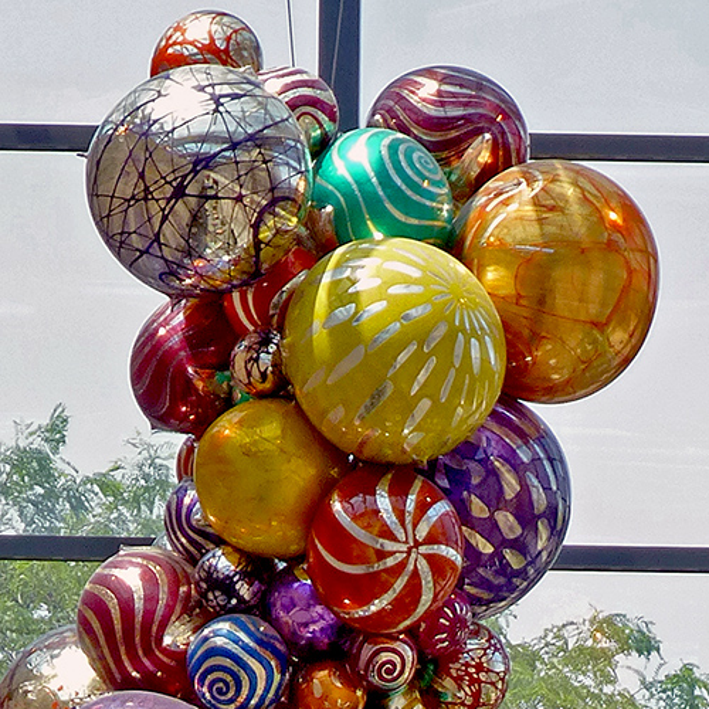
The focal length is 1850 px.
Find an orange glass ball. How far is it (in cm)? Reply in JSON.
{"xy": [560, 274], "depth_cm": 291.9}
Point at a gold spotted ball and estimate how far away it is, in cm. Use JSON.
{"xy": [394, 349], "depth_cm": 273.1}
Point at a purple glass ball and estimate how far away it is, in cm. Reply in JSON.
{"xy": [506, 504], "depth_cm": 290.4}
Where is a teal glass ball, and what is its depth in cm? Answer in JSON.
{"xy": [383, 189], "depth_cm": 296.9}
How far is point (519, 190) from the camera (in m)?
3.003
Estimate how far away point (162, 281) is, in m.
2.885
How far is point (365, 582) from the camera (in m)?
2.751
